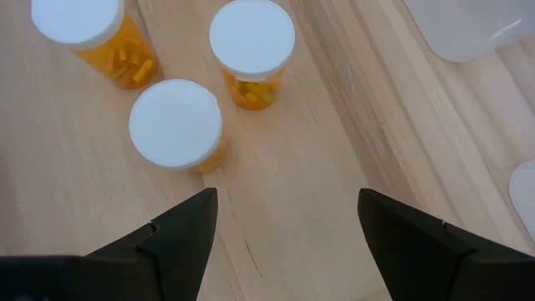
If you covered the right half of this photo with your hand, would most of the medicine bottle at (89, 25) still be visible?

yes

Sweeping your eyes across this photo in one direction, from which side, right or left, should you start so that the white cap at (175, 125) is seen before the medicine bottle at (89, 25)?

right

